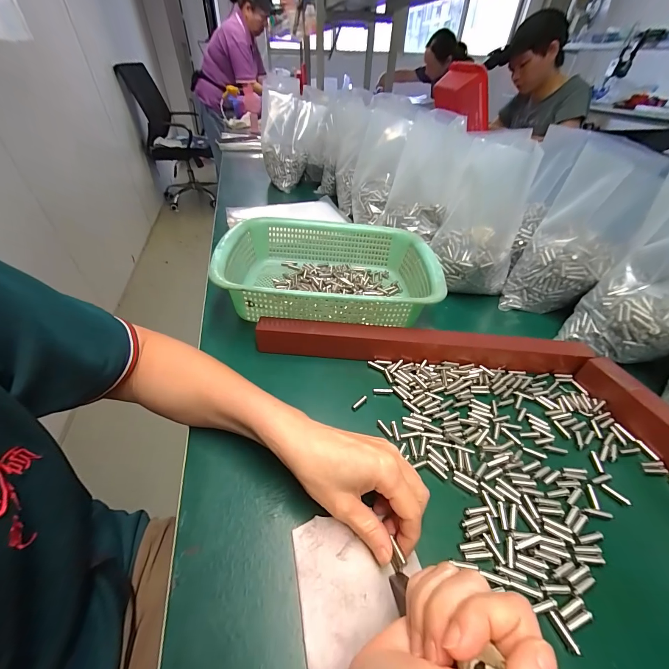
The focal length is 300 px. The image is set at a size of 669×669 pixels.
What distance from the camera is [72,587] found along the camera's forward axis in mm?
256

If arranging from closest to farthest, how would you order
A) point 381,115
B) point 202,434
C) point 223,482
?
1. point 223,482
2. point 202,434
3. point 381,115

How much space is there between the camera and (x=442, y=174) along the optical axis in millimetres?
479

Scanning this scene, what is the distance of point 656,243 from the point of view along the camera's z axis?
1.126 feet

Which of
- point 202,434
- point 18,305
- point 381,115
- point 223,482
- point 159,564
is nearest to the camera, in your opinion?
point 18,305

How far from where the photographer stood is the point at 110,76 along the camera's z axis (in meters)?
1.736

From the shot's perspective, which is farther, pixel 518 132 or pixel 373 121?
pixel 373 121

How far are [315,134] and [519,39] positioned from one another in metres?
0.981

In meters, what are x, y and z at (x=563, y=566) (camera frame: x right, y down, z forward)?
(0.169, 0.171, 0.225)

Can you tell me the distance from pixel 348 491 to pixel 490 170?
0.471 metres

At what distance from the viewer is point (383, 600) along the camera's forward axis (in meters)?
0.206

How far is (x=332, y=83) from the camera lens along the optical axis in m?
1.567

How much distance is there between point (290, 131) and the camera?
834mm

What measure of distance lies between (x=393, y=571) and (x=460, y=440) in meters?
0.132

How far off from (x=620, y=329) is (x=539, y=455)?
204 millimetres

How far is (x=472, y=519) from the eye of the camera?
24.6 cm

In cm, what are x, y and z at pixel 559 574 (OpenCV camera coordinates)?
(16.4, 17.4, 22.2)

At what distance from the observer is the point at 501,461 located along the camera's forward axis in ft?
0.930

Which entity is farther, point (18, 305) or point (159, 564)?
point (159, 564)

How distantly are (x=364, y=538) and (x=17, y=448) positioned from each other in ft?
0.804

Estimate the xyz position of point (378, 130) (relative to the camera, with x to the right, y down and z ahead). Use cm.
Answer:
(8.9, -41.2, 61.4)

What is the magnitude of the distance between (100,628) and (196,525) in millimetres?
150

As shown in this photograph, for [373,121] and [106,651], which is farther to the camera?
[373,121]
